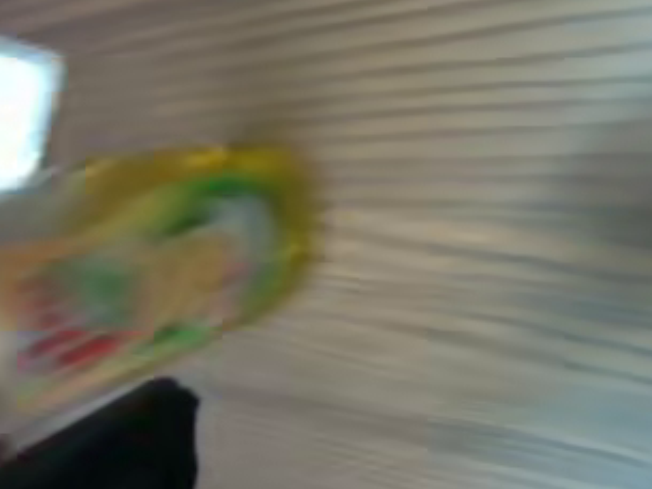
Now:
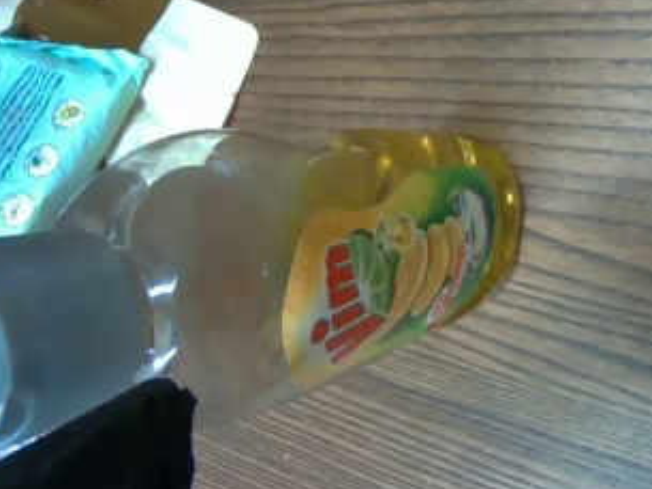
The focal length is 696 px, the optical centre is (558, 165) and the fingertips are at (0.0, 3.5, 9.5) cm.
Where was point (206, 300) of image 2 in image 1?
out of view
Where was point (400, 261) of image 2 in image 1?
[130, 279]
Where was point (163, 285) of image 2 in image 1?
out of view
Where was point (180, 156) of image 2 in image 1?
out of view
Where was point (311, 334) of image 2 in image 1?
[15, 364]
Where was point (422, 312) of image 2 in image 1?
[193, 319]
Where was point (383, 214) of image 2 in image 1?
[91, 240]
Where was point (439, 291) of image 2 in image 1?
[208, 296]
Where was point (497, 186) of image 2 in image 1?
[284, 186]
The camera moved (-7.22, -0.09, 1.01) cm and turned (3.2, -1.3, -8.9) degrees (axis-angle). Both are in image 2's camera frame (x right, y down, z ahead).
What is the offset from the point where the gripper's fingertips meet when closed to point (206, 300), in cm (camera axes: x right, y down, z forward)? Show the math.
Same point in image 1: out of view, so can't triangulate
Estimated depth ≈ 12.0 cm
Right of the camera = (x - centre x) · depth / focal length = (206 - 558) · 12.0 / 696 = -6.1 cm
Down from the camera = (y - centre y) · depth / focal length = (300 - 165) · 12.0 / 696 = 2.3 cm
From the fingertips = (right, down, depth) - fingertips = (-6.1, 2.3, 12.0) - (0.0, 3.5, 9.5) = (-6.1, -1.2, 2.5) cm
Would closing now pinch that exact spot? no
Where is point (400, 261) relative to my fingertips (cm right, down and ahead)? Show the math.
Same point in image 1: (130, 279)
Lens distortion: small
Corrected for the turn = (130, 279) rotated by (-3.2, 1.3, 8.9) degrees = (133, 251)
Parallax in x = 133 - 400 = -267 px
Pixels from centre = 133 - 558 = -425 px
Depth = (focal length · move right - pixels from centre · move ahead) / parallax = (696 · (-7.22) - (-425) · 1.01) / (-267) = (-5025.12 - (-429.25)) / (-267) = -4595.87 / (-267) = 17.2 cm
Right of the camera = (x - centre x) · depth / focal length = (400 - 558) · 17.2 / 696 = -3.9 cm
Down from the camera = (y - centre y) · depth / focal length = (261 - 165) · 17.2 / 696 = 2.4 cm
From the fingertips = (right, down, depth) - fingertips = (-3.9, 2.4, 17.2) - (0.0, 3.5, 9.5) = (-3.9, -1.1, 7.7) cm
Would closing now pinch that exact spot? no
